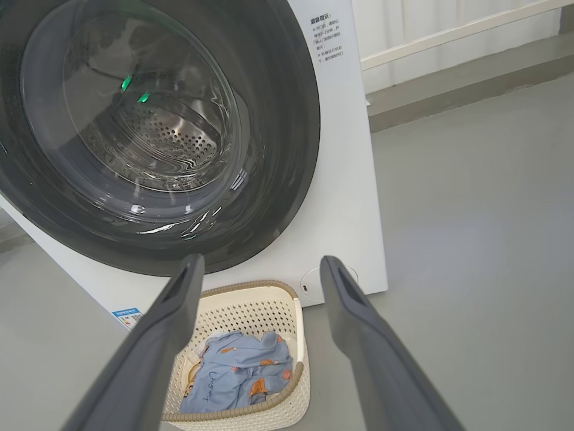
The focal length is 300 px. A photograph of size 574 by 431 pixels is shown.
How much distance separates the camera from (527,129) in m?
0.921

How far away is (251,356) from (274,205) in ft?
0.871

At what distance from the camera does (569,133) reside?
846 millimetres

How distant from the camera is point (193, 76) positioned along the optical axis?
370mm

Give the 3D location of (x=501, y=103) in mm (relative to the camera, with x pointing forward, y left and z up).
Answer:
(1085, -739, 388)

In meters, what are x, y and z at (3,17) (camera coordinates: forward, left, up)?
(0.267, 0.301, 0.213)

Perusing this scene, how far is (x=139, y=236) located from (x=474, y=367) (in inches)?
21.82

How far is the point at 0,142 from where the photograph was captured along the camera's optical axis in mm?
343

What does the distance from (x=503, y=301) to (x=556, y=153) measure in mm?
506

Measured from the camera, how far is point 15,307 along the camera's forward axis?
950 mm

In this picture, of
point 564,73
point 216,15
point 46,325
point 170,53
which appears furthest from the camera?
point 564,73

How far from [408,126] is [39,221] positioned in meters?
1.164

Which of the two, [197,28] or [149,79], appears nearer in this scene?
[197,28]

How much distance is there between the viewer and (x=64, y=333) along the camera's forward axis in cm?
77.3

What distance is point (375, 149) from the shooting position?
108.7 centimetres

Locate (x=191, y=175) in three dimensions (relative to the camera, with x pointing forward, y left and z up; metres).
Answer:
(0.464, 0.154, 0.065)

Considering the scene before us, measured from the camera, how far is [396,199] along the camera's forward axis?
2.758 ft

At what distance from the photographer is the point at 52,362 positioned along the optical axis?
2.297 ft

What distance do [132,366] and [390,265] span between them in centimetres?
66.3

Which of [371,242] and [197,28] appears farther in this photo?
[371,242]

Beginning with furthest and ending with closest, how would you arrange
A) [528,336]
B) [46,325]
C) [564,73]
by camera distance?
[564,73], [46,325], [528,336]

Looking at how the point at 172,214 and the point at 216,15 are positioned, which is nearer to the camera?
the point at 216,15

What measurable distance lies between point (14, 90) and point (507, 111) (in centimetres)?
128.7
